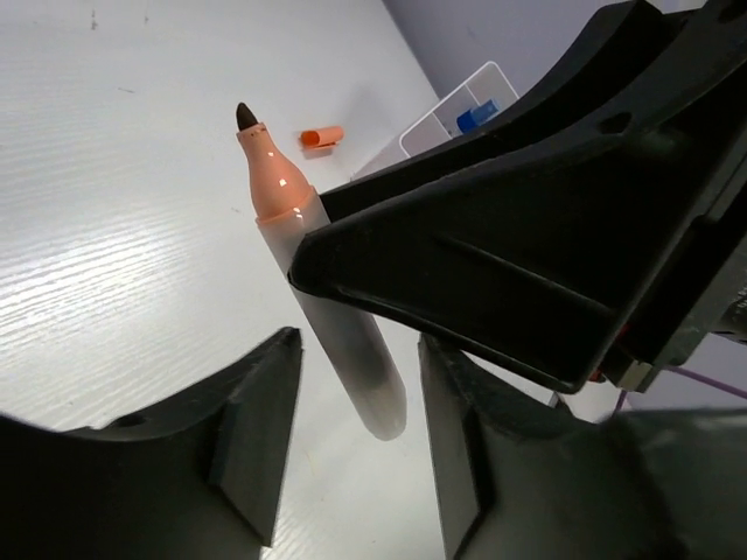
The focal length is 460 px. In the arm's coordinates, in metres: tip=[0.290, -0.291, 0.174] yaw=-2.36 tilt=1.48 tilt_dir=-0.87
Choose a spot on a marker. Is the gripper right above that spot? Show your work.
Marker: at (288, 207)
Going straight down, the gripper lands at: (359, 336)
Offset right in the picture ≈ -0.047 m
Offset up in the picture ≈ 0.008 m
Picture right, in the arm's axes = (cos(yaw), sin(yaw)) = (cos(-2.36), sin(-2.36)) = (-0.710, -0.704)
Picture up, in the arm's axes = (-sin(yaw), cos(yaw)) = (0.704, -0.710)
Move = offset right · picture right + offset up · picture up = -0.047 · (-0.710, -0.704) + 0.008 · (0.704, -0.710) = (0.039, 0.027) m
New position = tip + move = (0.290, -0.291) + (0.039, 0.027) = (0.329, -0.264) m
Distance to move = √(0.039² + 0.027²) = 0.047 m
Lined up (within 0.02 m)? 0.047 ≥ 0.02, so no
